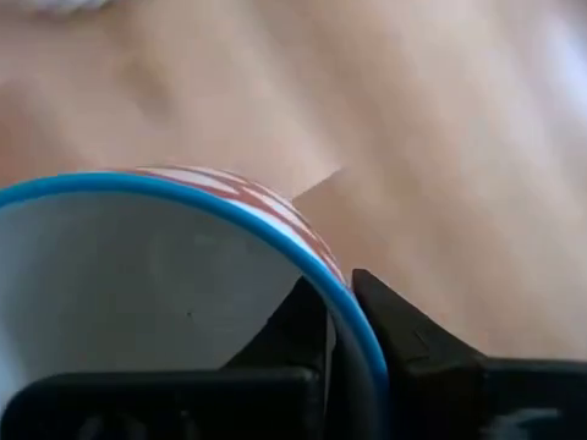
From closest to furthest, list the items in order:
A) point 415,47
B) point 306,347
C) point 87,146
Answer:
point 306,347
point 87,146
point 415,47

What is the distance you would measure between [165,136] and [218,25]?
0.177 ft

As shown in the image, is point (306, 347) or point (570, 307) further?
point (570, 307)

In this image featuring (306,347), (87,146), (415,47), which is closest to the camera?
(306,347)

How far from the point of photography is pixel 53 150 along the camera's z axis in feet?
0.533

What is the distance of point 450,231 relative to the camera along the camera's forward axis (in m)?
0.190

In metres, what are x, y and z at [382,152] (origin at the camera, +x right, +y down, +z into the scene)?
(0.041, -0.032, 0.184)

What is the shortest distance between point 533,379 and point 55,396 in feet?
0.140

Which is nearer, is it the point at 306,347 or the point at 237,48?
the point at 306,347

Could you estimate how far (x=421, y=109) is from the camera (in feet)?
0.615

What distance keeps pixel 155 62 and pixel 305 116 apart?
6.8 centimetres

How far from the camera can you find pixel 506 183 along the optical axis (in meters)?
0.194

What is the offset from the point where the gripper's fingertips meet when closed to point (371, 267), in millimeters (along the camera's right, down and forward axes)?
(24, 3, 75)

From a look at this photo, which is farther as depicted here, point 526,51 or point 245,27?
point 526,51

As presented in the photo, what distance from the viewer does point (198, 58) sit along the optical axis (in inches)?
6.77

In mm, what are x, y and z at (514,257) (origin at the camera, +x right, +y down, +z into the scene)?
(110, 19, 195)

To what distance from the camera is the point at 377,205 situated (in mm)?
184

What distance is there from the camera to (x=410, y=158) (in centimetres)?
18.7

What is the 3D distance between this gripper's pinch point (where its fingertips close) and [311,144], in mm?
88

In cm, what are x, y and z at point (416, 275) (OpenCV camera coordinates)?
(5.8, 2.6, 18.7)

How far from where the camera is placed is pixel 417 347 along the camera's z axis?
0.065 meters

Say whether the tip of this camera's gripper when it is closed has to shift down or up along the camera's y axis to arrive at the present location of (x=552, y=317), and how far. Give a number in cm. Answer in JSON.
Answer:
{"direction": "down", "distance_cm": 3.1}

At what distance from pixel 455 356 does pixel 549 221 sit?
17.2cm

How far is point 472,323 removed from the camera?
0.191m

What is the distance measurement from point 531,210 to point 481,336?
6.8cm

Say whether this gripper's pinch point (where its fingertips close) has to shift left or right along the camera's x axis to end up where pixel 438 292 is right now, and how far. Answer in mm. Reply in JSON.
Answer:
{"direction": "right", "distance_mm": 57}
